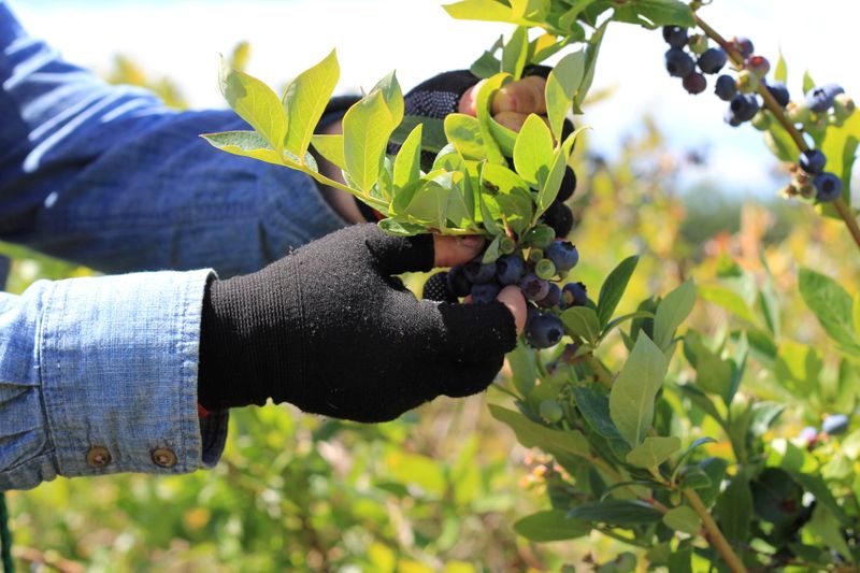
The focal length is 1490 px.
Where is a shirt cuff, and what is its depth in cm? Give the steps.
Pixel: (127, 375)
Edge pixels: (112, 276), (140, 470)
Size in the image = √((140 − 112)² + (470 − 276)²) = 196 px
Actual size ≈ 9.9 cm
Depth = focal length × actual size ÷ size in the image = 1490 × 9.9 ÷ 196 = 75.3 cm
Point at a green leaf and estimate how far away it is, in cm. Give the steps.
Pixel: (638, 390)
Edge pixels: (627, 441), (648, 338)
Size in the image = √((648 − 627)² + (441 − 338)²) = 105 px
Actual size ≈ 4.9 cm
Depth = focal length × actual size ÷ size in the image = 1490 × 4.9 ÷ 105 = 69.5 cm
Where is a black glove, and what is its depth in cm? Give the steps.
Pixel: (346, 332)
Edge pixels: (200, 337), (514, 330)
Size in the image = √((514 − 200)² + (337 − 330)²) = 314 px
Actual size ≈ 15.2 cm
Depth = focal length × actual size ÷ size in the image = 1490 × 15.2 ÷ 314 = 72.1 cm
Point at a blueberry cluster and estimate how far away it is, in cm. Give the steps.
Pixel: (751, 105)
Edge pixels: (665, 26), (840, 181)
Size in the image = √((840 − 665)² + (181 − 26)²) = 234 px
Actual size ≈ 12.7 cm
Depth = focal length × actual size ÷ size in the image = 1490 × 12.7 ÷ 234 = 80.9 cm
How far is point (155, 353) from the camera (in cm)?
74.1
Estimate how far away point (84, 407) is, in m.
0.751
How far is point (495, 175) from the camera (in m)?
0.687
